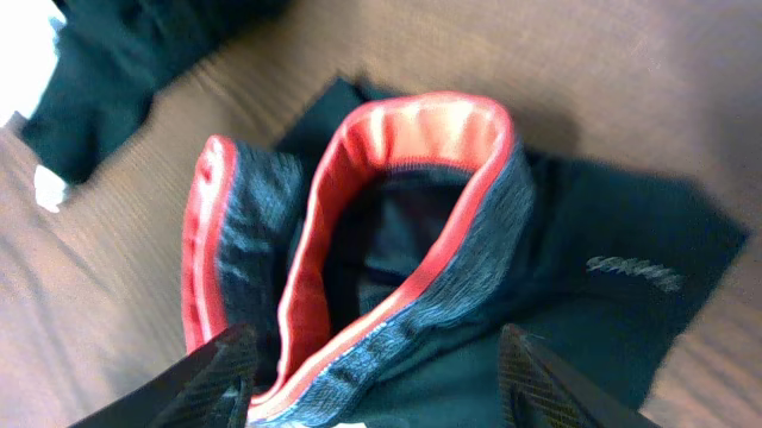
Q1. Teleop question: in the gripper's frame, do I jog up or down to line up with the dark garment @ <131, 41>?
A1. Up.

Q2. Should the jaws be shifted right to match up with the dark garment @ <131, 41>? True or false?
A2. False.

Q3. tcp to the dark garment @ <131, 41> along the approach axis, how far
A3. 29.2 centimeters.

